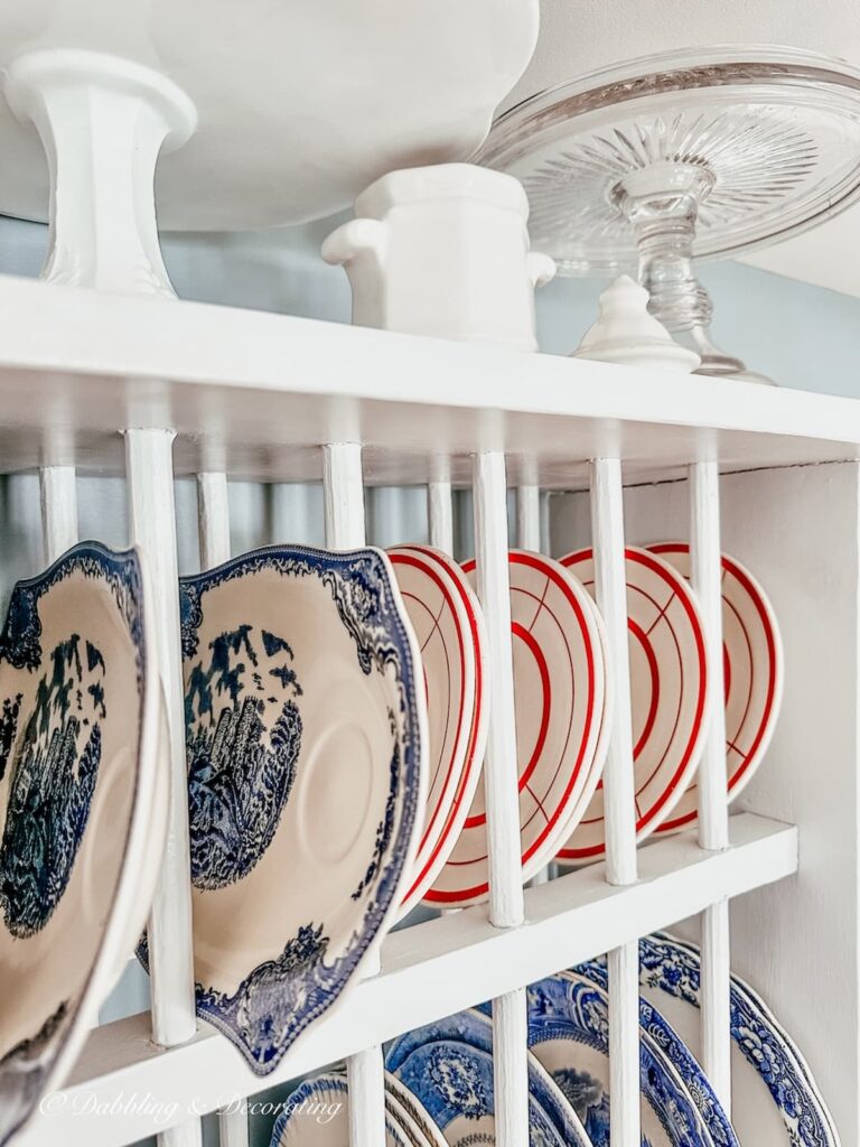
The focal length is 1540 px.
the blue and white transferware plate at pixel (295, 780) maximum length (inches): 9
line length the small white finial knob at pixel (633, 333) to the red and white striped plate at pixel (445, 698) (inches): 8
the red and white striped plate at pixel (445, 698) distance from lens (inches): 31
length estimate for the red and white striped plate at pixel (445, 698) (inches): 7
